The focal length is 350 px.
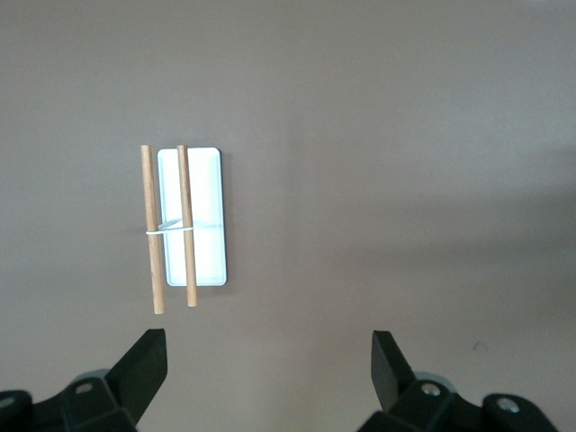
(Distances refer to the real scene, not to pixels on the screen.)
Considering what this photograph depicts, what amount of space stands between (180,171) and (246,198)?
135 mm

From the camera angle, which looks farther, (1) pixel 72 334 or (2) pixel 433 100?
(1) pixel 72 334

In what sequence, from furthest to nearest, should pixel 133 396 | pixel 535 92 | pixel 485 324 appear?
1. pixel 485 324
2. pixel 535 92
3. pixel 133 396

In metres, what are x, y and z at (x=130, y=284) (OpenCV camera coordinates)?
(-0.287, 0.117, 0.624)

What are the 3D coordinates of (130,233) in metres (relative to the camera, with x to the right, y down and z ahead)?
(-0.284, 0.024, 0.613)

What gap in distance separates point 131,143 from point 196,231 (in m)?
0.187

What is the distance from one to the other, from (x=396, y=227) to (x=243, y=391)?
40.7 cm

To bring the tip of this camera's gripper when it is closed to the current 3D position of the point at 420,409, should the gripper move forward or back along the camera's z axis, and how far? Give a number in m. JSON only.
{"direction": "back", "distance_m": 0.068}

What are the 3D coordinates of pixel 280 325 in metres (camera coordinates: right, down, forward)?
(-0.019, 0.189, 0.623)

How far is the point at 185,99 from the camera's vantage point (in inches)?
22.97

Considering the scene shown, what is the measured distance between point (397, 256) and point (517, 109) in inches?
12.26

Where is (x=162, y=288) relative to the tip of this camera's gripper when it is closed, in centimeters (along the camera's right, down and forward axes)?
(-17.6, 3.7, 34.1)

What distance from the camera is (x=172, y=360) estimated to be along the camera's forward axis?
2.093ft

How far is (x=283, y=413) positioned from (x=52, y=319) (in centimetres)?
46.1

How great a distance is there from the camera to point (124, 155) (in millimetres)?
598

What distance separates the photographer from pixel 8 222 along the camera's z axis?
0.618m

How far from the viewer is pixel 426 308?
611mm

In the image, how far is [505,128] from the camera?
572mm

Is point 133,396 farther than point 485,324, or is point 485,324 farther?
point 485,324

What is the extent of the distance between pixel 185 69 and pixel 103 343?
511 millimetres

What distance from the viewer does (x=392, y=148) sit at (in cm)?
58.2

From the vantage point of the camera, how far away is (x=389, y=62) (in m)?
0.566

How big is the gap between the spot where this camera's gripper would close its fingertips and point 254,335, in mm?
488

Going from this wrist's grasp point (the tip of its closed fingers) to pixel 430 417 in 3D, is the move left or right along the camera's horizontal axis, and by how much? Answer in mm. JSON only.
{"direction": "right", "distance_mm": 48}

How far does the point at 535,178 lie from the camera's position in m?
0.580

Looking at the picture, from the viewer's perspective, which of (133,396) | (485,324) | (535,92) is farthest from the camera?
(485,324)

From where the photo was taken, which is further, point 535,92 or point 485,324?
point 485,324
